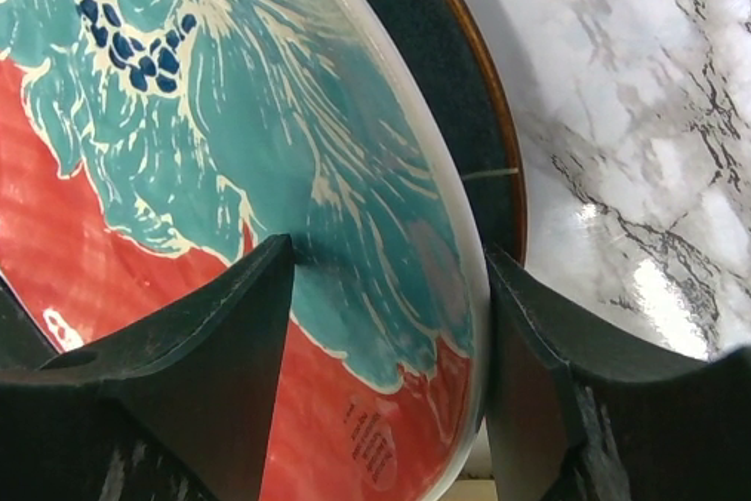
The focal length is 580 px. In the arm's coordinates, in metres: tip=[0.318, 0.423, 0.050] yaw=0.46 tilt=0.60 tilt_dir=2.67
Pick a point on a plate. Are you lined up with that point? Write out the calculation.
Plate: pixel (166, 86)
Where the gripper would land, going straight down: (378, 248)
Error right in the image ≈ -0.067 m
Error up in the image ≈ 0.036 m
Image right, in the arm's axes = (cos(yaw), sin(yaw)) = (cos(0.46), sin(0.46)) = (0.896, 0.444)
Image up, in the arm's axes = (-sin(yaw), cos(yaw)) = (-0.444, 0.896)
Move = error right * image right + error up * image up = -0.067 * (0.896, 0.444) + 0.036 * (-0.444, 0.896) = (-0.076, 0.003) m
Goal = tip + move = (0.318, 0.423) + (-0.076, 0.003) = (0.242, 0.426) m
Length of the move = sqrt((-0.076)^2 + 0.003^2) = 0.076 m
Lined up (within 0.02 m)? 0.076 >= 0.02, so no
